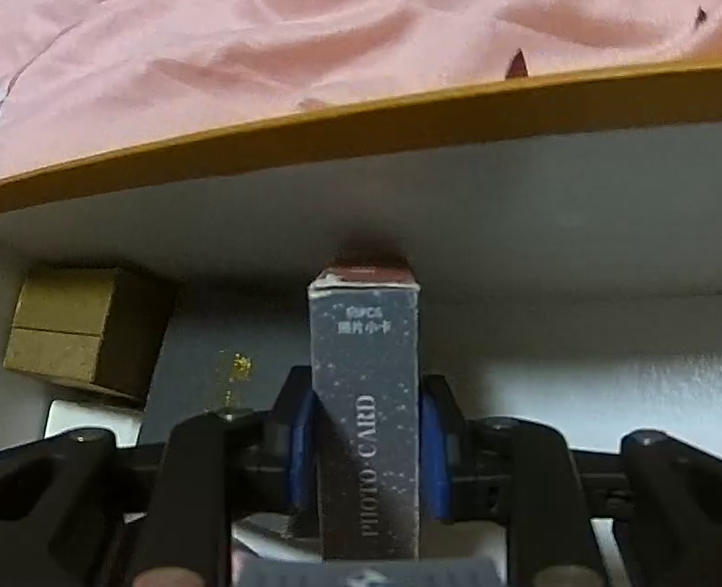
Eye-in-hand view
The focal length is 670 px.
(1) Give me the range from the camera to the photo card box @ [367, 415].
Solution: 12.3 cm
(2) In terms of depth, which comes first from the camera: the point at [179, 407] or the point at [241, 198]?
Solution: the point at [241, 198]
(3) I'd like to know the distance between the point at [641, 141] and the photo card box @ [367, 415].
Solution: 7.1 cm
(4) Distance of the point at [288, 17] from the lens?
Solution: 31.2 cm
